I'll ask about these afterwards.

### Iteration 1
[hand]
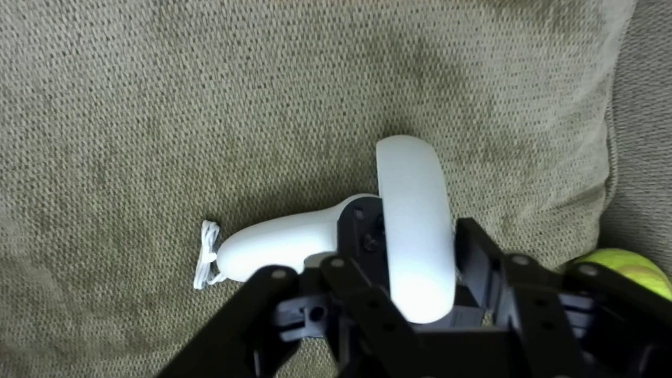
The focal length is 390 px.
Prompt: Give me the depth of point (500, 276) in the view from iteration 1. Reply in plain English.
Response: The camera is 0.126 metres from point (500, 276) in the view from iteration 1.

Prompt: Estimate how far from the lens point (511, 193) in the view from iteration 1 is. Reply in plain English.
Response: 0.249 metres, roughly.


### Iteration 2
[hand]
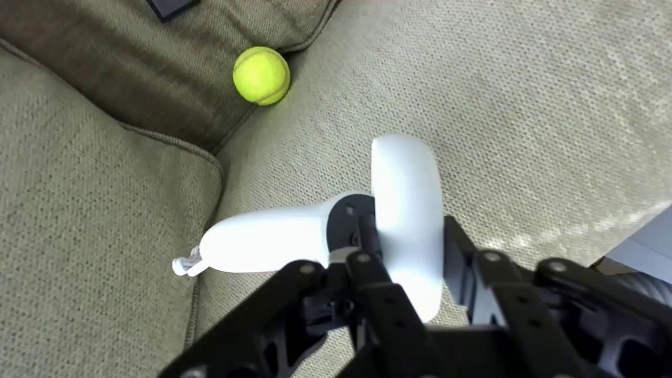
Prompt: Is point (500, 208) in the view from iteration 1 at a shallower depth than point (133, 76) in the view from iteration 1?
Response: nope

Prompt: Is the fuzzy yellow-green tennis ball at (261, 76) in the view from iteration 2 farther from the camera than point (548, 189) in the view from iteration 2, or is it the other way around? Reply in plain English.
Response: The fuzzy yellow-green tennis ball at (261, 76) in the view from iteration 2 is the farther one.

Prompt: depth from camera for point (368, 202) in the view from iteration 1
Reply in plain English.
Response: Approximately 0.216 metres.

